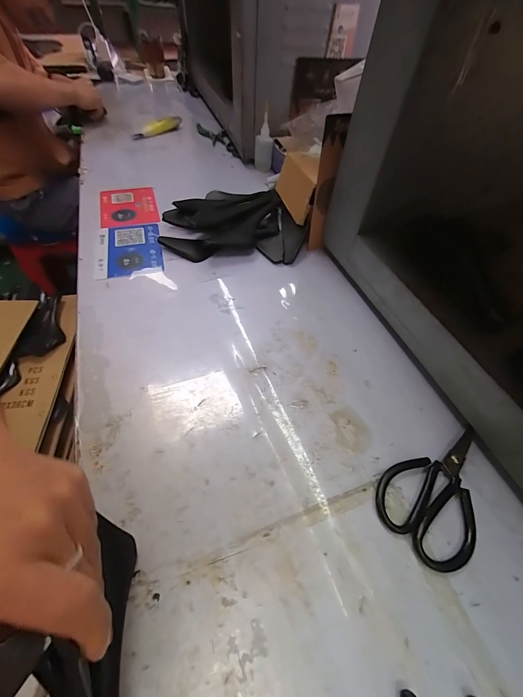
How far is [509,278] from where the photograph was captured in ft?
1.318

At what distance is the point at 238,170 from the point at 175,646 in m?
0.983

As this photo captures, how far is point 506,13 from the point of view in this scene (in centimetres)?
28.8

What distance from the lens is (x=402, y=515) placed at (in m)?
0.303

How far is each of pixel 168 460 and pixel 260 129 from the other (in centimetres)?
82.0

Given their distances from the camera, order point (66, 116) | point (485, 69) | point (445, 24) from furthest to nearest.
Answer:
point (66, 116), point (485, 69), point (445, 24)

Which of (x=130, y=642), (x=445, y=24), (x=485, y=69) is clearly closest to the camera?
(x=130, y=642)

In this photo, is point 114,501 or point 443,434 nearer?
point 114,501

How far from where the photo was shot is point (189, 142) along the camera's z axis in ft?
2.961

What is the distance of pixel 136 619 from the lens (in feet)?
0.800

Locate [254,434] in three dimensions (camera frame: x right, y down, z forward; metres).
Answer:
(-0.009, 0.107, 0.345)

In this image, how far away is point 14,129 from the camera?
0.787 meters

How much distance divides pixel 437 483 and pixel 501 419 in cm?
10.1

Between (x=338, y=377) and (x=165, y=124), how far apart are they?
1.001m

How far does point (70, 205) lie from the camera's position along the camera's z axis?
103.0cm

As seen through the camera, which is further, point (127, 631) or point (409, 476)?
point (409, 476)

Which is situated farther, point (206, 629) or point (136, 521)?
point (136, 521)

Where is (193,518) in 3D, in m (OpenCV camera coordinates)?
(-0.071, 0.180, 0.291)

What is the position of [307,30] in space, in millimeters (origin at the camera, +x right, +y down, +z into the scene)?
(108, -755, 656)

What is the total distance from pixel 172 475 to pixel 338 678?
228mm

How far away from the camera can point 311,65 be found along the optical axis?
0.644 m

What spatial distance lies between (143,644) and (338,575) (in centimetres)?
18.2

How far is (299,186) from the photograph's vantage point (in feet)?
2.141
